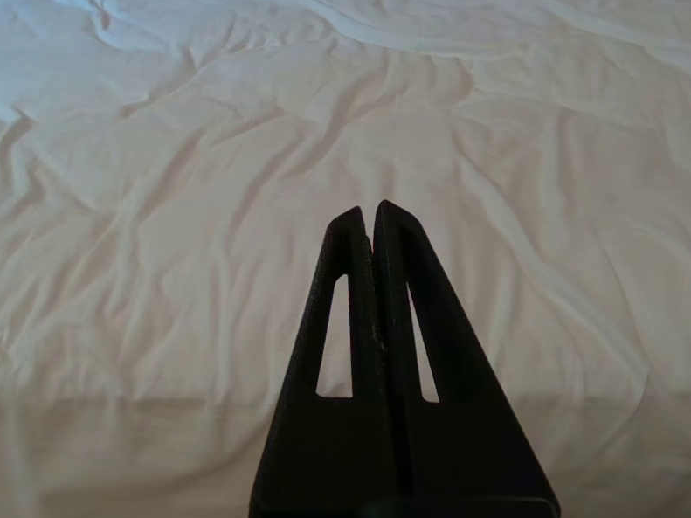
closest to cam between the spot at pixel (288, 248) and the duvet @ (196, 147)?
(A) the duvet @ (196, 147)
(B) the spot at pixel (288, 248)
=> (B) the spot at pixel (288, 248)
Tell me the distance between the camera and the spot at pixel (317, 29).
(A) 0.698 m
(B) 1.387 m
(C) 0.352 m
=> (A) 0.698 m
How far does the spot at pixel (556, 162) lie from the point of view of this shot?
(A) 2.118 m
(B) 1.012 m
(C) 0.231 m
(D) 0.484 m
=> (D) 0.484 m
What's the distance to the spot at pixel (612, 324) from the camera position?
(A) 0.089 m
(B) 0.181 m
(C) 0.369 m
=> (C) 0.369 m
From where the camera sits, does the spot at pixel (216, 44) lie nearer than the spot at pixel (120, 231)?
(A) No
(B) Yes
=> (A) No
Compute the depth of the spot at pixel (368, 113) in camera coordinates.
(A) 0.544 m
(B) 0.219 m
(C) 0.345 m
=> (A) 0.544 m
